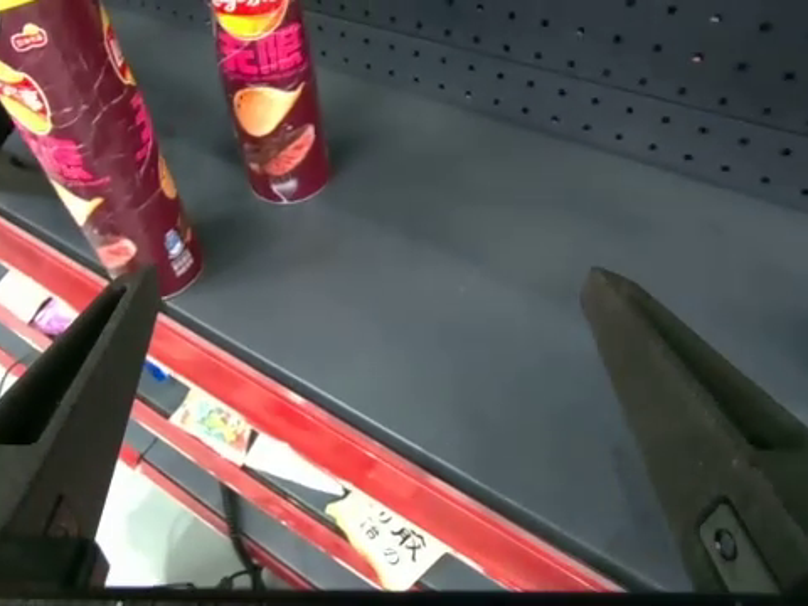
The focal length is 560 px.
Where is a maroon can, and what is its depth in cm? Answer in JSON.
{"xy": [37, 42], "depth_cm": 22.1}
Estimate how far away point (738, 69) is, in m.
0.340
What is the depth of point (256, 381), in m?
0.336
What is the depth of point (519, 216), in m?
0.390
